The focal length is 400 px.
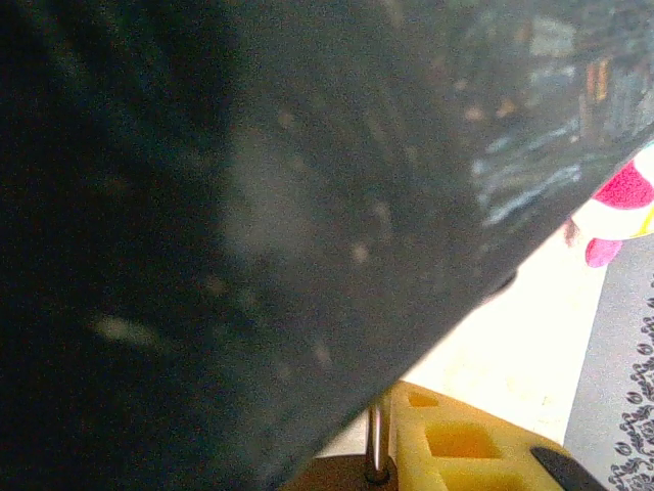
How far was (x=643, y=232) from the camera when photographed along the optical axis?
0.914ft

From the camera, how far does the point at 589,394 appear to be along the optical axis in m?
0.49

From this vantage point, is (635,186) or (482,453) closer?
(482,453)

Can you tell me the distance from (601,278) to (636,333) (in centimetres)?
10.0

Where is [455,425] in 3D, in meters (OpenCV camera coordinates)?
(0.024, 0.031, 0.071)

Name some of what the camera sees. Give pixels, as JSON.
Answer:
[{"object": "dark painted tin", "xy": [255, 205]}, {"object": "thin silvery shackle", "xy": [376, 442]}]

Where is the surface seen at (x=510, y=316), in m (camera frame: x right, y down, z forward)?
(0.128, 0.046, 0.270)

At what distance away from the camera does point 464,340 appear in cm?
22.5

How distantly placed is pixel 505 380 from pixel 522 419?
2.73 inches

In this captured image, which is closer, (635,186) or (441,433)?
(441,433)

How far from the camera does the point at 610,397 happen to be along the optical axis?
47.7cm

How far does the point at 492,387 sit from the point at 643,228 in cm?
15.1

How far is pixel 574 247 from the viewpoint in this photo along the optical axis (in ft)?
1.18

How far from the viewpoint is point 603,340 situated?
505 millimetres

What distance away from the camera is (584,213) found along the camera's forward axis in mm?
286

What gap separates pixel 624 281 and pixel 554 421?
0.800 ft

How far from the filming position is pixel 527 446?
62mm

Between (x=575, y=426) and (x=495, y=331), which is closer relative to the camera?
(x=495, y=331)
